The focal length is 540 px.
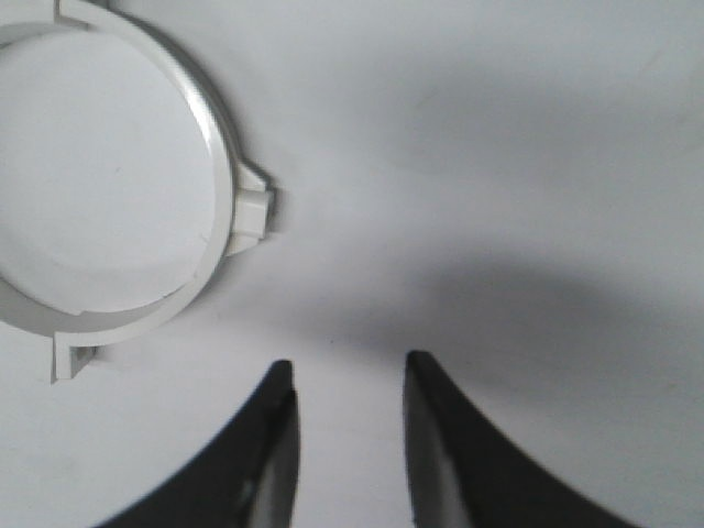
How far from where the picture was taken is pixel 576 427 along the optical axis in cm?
22.4

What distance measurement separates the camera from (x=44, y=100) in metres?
0.20

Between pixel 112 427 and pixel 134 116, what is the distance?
129 millimetres

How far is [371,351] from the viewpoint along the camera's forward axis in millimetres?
218

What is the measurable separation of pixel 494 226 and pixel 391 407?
85mm

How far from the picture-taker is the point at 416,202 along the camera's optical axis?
0.662ft

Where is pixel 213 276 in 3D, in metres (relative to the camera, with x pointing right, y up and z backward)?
(-0.053, -0.010, -0.212)

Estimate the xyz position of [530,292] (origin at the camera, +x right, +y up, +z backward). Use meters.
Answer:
(0.070, -0.016, -0.210)

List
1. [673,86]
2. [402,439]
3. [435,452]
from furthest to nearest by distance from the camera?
1. [402,439]
2. [673,86]
3. [435,452]

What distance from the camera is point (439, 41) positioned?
18.7cm

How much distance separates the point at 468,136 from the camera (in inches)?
7.68

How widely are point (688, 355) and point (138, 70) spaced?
234 mm

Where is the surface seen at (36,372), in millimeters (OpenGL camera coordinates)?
(-122, -48, -215)

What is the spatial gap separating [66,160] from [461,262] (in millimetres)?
152

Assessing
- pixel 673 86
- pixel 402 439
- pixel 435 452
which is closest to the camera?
pixel 435 452

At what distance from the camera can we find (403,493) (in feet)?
0.77

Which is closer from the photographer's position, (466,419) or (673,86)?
(466,419)

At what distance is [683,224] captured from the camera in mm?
202

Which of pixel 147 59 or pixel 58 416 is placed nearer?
pixel 147 59

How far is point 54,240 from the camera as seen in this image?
20.8cm

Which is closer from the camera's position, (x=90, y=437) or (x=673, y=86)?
(x=673, y=86)

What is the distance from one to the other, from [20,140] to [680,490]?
29.8 cm

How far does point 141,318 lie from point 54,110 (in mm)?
81
